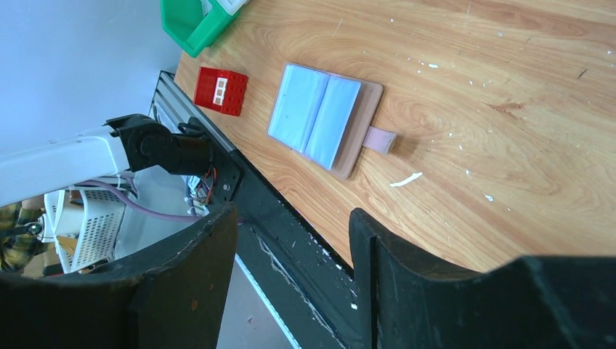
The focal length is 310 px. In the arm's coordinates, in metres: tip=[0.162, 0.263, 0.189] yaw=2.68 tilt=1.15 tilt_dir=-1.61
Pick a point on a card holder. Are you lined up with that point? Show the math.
Card holder: pixel (319, 119)
Spot straight below the gripper: (432, 208)
Error right in the image ≈ -0.119 m
Error up in the image ≈ 0.102 m
Image right, in the arm's axes = (cos(yaw), sin(yaw)) = (cos(2.68), sin(2.68)) = (-0.895, 0.445)
Image up, in the arm's axes = (-sin(yaw), cos(yaw)) = (-0.445, -0.895)
Move = error right × image right + error up × image up = -0.119 × (-0.895, 0.445) + 0.102 × (-0.445, -0.895) = (0.061, -0.144) m
New position = tip + move = (0.162, 0.263) + (0.061, -0.144) = (0.223, 0.119) m
Distance to move = √(0.061² + (-0.144)²) = 0.156 m
Lined up (within 0.02 m)? 0.156 ≥ 0.02, so no
